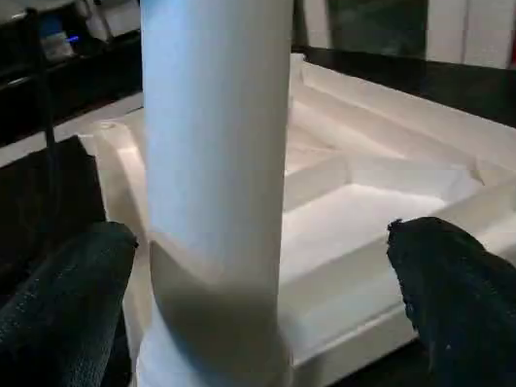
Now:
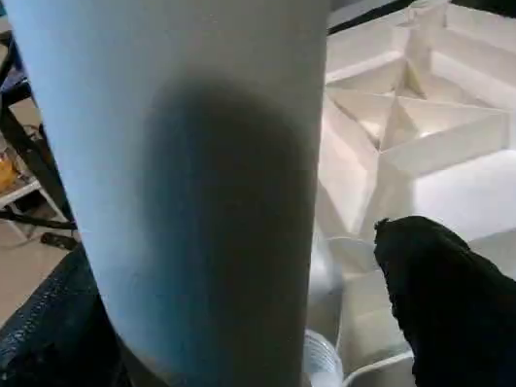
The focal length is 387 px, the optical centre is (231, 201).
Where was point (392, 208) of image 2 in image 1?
hidden
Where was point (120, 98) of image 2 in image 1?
out of view
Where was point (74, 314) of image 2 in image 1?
on the gripper
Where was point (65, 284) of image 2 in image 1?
on the gripper
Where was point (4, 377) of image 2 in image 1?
on the gripper
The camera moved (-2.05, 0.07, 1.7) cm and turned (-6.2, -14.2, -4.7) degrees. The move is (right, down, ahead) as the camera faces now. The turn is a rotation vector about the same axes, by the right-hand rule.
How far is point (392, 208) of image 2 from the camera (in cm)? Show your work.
In image 1: hidden, so can't triangulate
Depth by eye ≈ 29.0 cm
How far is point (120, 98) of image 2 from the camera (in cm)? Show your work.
In image 1: out of view, so can't triangulate
Depth by eye ≈ 4.4 cm
